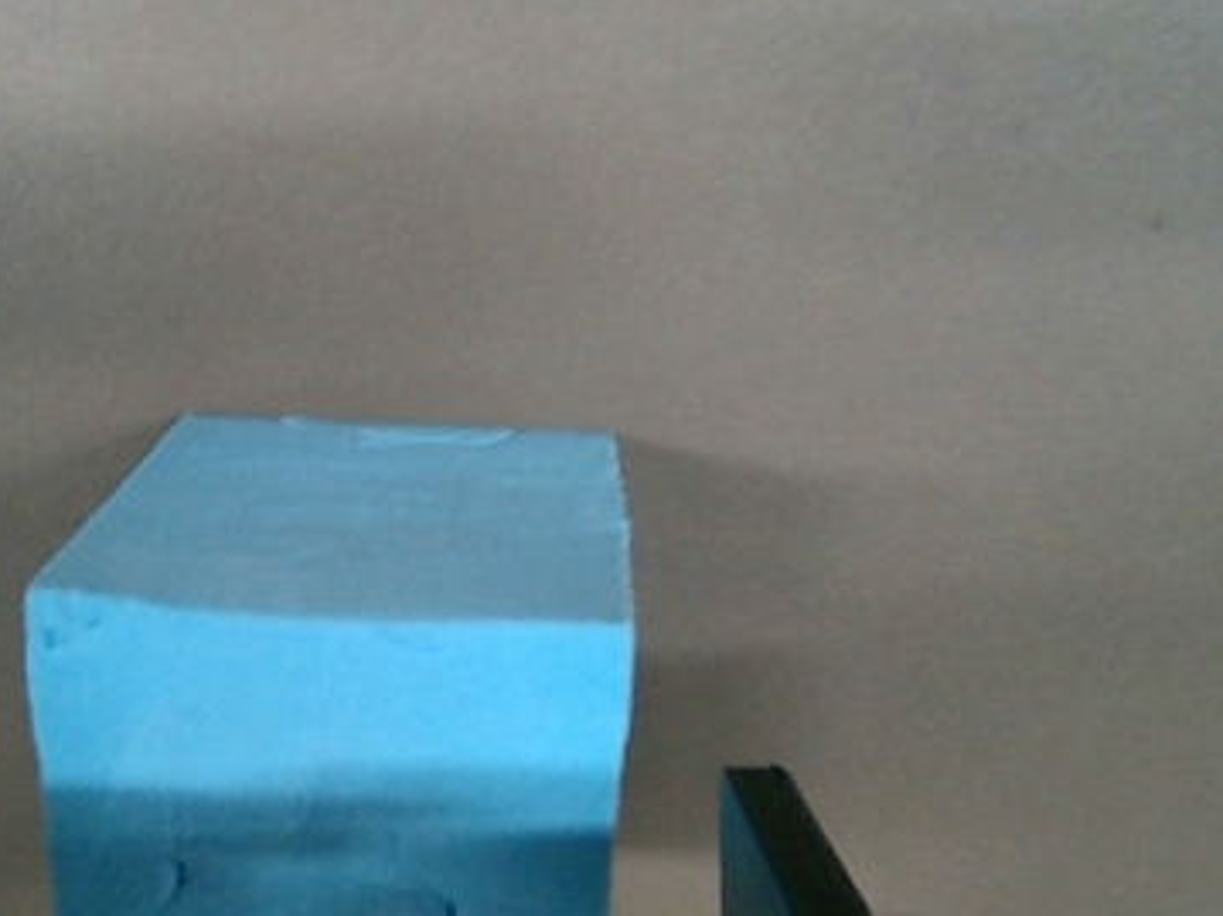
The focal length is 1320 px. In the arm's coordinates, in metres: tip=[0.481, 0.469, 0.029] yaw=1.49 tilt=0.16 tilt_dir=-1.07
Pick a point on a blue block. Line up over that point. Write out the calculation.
Blue block: at (332, 764)
Spot straight below the gripper: (337, 801)
Gap right in the image ≈ 0.006 m
Gap up in the image ≈ 0.024 m
Image right, in the arm's axes = (cos(yaw), sin(yaw)) = (cos(1.49), sin(1.49)) = (0.081, 0.997)
Image up, in the arm's axes = (-sin(yaw), cos(yaw)) = (-0.997, 0.081)
Move = gap right × image right + gap up × image up = 0.006 × (0.081, 0.997) + 0.024 × (-0.997, 0.081) = (-0.023, 0.008) m
Goal = tip + move = (0.481, 0.469) + (-0.023, 0.008) = (0.458, 0.477) m
Distance to move = √((-0.023)² + 0.008²) = 0.024 m
Lined up already (within 0.02 m)? 0.024 ≥ 0.02, so no
